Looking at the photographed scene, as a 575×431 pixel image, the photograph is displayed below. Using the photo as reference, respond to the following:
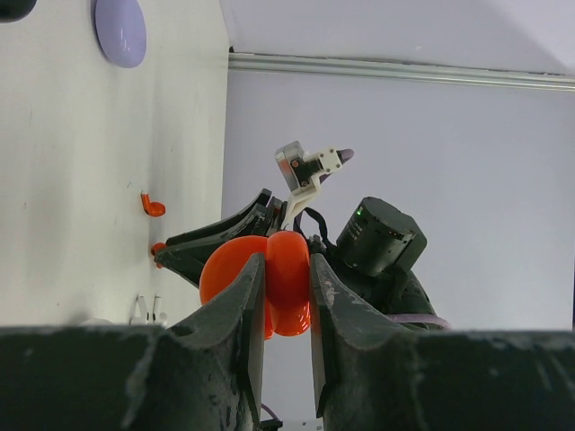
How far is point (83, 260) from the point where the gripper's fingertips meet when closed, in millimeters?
151

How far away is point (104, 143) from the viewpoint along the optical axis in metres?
0.24

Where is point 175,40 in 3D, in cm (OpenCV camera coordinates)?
(-13.4, -19.8, 39.5)

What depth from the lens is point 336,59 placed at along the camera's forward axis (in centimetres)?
85.7

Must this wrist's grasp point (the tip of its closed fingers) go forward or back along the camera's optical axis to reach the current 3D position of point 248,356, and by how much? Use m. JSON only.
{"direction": "back", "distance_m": 0.064}

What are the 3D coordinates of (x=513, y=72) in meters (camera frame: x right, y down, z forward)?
(0.547, -0.355, 0.861)

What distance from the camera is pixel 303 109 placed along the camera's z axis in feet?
2.86

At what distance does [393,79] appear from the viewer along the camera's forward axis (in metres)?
0.88

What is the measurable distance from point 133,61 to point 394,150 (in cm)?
73.0

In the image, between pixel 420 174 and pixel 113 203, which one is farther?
pixel 420 174

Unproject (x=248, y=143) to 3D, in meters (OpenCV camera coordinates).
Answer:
(-0.111, -0.177, 0.865)

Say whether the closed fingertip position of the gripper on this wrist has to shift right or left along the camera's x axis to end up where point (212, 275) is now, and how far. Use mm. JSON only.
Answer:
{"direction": "left", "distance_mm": 35}

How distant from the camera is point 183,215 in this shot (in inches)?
18.43

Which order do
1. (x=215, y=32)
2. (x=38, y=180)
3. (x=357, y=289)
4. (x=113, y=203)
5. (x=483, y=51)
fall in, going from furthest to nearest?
(x=483, y=51) → (x=215, y=32) → (x=357, y=289) → (x=113, y=203) → (x=38, y=180)

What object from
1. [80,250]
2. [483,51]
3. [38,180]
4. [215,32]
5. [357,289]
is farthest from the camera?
[483,51]

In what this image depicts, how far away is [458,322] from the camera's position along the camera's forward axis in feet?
2.88

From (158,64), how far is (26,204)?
22.7cm

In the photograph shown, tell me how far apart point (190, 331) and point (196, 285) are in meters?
0.28

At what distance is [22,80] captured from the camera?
0.16 metres

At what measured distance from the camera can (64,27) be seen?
0.19 meters

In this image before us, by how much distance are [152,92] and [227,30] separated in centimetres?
52.1

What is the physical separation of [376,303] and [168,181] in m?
0.26

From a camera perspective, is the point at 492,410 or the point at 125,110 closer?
the point at 492,410

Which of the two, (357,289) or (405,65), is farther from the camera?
(405,65)

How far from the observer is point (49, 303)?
0.624ft

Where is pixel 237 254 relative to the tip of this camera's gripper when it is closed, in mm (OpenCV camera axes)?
(-24, 0, 17)

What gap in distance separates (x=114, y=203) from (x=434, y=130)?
81.3 cm
